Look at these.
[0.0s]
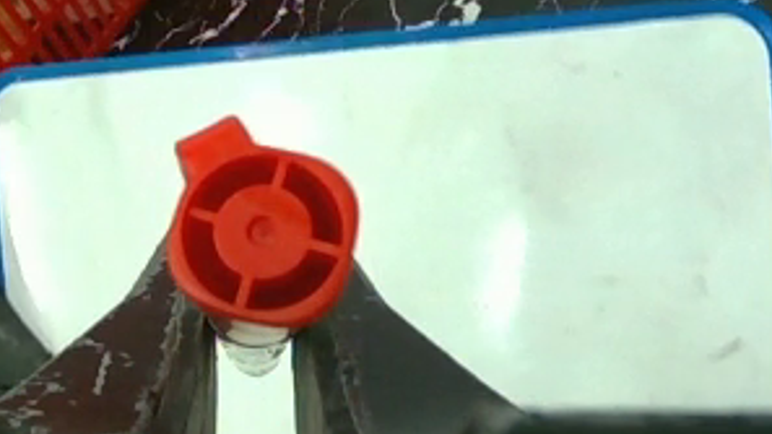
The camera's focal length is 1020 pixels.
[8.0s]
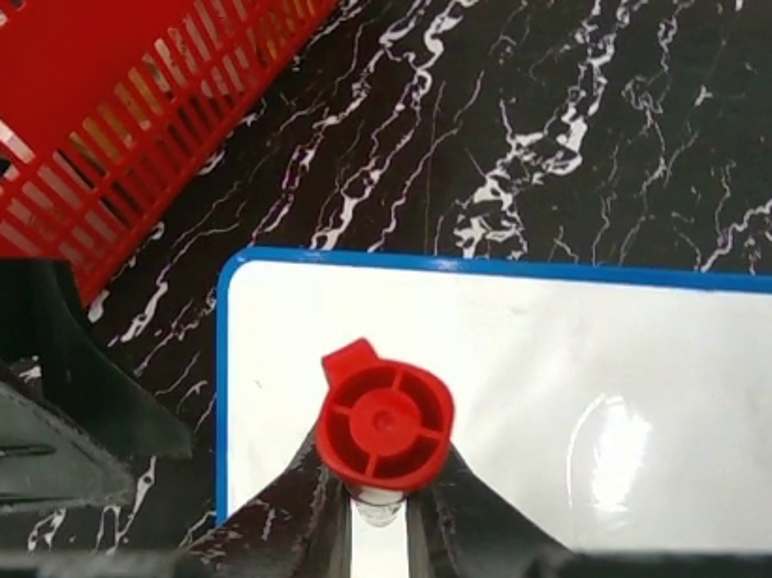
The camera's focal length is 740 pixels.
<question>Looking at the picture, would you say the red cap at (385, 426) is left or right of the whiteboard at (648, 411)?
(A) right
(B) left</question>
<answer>(B) left</answer>
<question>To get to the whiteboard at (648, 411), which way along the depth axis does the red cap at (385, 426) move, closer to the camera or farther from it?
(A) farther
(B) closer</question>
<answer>(A) farther</answer>
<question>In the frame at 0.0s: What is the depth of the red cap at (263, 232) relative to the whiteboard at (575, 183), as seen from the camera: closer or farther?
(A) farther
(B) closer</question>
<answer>(B) closer</answer>
